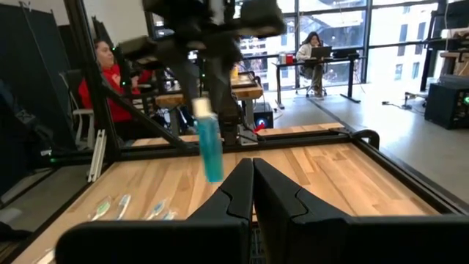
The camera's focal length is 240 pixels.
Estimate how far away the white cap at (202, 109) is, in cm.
25.3
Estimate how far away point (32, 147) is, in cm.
72.3
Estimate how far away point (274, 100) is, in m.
4.070
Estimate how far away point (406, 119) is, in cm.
295.0
